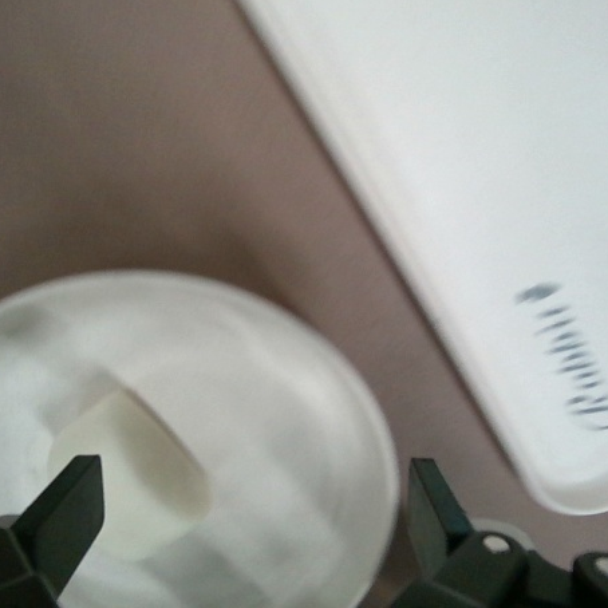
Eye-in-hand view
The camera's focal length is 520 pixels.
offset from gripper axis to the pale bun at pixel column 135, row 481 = left 5.5 cm, down 2.3 cm
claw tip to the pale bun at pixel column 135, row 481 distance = 8.0 cm
